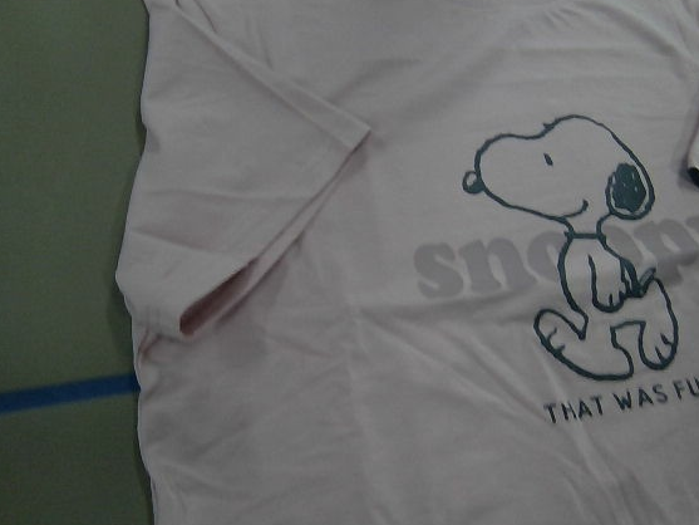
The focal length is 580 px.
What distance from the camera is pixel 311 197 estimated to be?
33.1cm

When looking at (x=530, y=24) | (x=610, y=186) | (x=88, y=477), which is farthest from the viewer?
(x=530, y=24)

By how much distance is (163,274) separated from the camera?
30.0 cm

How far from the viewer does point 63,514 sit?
0.257m

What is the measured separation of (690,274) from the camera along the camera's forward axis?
0.348m

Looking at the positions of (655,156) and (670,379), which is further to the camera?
(655,156)

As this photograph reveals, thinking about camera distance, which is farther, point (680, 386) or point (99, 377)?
point (680, 386)

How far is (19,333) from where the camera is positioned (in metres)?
0.283

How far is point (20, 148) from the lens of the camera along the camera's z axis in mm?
318

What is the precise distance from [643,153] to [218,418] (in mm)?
306

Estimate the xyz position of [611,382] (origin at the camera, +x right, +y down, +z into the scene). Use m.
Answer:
(0.143, 0.065, 0.316)

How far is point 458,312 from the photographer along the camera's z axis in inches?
12.53

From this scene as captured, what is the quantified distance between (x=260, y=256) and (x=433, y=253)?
0.316 feet

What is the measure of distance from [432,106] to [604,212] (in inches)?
4.85

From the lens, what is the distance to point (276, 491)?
0.272m

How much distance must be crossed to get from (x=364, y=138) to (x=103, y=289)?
0.168 metres

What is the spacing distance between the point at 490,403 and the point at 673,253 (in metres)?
0.154

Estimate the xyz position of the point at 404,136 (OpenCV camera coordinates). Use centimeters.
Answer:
(3.3, -7.6, 35.5)

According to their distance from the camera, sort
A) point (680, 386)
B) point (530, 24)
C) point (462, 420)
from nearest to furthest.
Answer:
point (462, 420) < point (680, 386) < point (530, 24)

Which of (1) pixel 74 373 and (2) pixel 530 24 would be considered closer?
(1) pixel 74 373

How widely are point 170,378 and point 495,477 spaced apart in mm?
167

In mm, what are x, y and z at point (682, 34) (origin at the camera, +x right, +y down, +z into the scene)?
(239, -164, 420)

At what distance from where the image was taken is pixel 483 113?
36.9 centimetres
